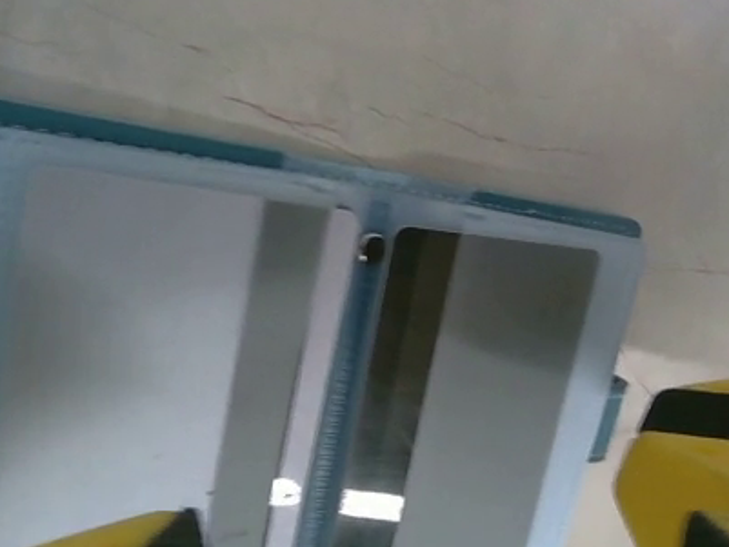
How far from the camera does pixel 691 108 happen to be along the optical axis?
0.185m

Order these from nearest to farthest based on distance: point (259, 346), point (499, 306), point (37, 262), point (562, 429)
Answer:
point (37, 262), point (259, 346), point (499, 306), point (562, 429)

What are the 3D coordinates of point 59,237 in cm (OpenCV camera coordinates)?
(-4.4, -0.5, 10.9)

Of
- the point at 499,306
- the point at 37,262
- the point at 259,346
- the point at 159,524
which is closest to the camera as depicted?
the point at 159,524

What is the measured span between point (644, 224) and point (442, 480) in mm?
89

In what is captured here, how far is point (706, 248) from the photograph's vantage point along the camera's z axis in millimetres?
205

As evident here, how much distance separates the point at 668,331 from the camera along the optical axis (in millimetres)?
207

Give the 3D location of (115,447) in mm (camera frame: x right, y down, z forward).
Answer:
(-40, 29, 120)

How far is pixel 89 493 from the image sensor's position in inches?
4.75

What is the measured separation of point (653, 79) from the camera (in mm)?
174

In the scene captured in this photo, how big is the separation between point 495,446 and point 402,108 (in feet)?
0.257

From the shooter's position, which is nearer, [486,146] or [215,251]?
[215,251]

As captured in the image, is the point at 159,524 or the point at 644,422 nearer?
the point at 159,524

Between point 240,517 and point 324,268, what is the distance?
4.9 cm

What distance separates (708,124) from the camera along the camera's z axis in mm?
190

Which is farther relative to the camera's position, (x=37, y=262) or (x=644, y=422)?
(x=644, y=422)

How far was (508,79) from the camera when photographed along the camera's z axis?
151mm

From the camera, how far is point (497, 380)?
155 millimetres

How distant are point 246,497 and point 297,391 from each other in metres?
0.022

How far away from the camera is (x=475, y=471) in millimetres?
161

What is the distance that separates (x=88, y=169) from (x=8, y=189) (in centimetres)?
1.1

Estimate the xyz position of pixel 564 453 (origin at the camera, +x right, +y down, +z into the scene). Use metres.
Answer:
(0.050, 0.045, 0.173)

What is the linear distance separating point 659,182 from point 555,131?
1.71 inches
